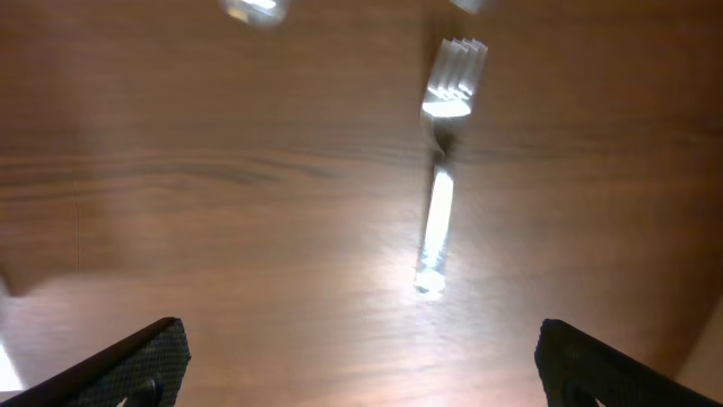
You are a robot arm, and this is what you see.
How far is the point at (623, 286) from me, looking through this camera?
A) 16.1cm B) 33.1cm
B

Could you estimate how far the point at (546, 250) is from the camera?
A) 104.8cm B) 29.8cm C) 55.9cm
B

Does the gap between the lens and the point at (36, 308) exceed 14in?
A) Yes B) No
B

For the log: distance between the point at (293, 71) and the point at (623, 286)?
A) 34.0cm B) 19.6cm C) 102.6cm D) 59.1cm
A

